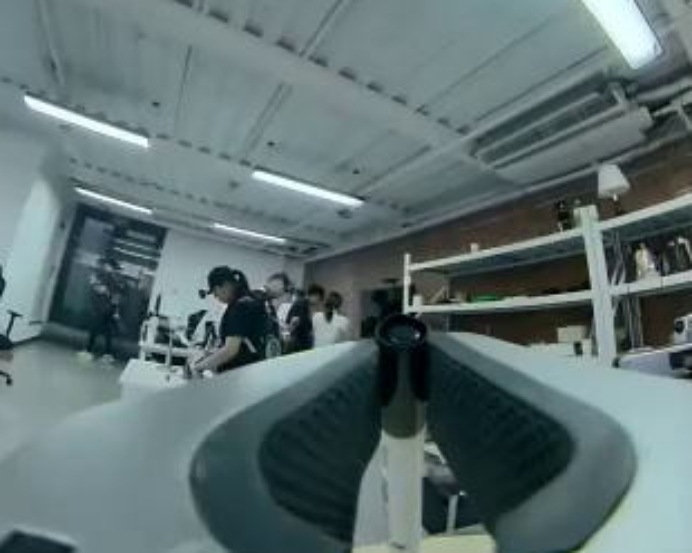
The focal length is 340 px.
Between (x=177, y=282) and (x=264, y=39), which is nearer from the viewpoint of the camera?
(x=264, y=39)

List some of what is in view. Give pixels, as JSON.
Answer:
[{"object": "marker", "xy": [400, 462]}]

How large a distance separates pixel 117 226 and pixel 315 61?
208.60 inches

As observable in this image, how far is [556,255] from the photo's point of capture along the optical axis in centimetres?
262.6

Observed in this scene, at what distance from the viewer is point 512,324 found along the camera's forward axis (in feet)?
10.13

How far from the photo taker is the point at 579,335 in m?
2.22

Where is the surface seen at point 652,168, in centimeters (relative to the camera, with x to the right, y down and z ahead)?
(243.7, -68.8, 194.5)

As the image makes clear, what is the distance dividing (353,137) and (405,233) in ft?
6.69

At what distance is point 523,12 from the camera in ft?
4.27

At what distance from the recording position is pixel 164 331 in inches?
148.93

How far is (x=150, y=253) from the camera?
5834 millimetres

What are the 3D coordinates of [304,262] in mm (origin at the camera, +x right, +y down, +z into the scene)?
(-762, -253, 6348)

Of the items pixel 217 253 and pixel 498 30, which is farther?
pixel 217 253

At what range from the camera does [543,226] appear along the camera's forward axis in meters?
2.89

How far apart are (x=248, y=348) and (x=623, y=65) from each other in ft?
10.43

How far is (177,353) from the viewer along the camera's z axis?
11.604ft

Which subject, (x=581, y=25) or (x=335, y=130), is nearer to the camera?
(x=581, y=25)

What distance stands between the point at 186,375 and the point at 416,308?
6.952 feet
